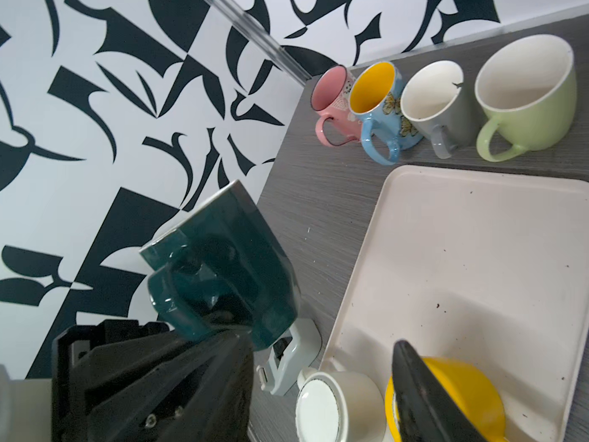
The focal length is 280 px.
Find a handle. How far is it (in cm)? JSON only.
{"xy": [488, 131], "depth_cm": 29.6}
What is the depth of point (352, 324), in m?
0.429
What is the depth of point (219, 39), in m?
0.714
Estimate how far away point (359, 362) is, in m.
0.400
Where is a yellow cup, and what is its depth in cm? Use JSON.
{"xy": [468, 386], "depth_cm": 24.9}
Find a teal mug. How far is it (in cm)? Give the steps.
Position in the image: (223, 285)
Edges: (182, 222), (265, 348)
Size in pixels = sqrt((265 - 182)**2 + (348 - 222)**2) = 151 px
Real size ~ 10.1 cm
Depth = focal length * real size / size in pixels = 280 * 10.1 / 151 = 18.7 cm
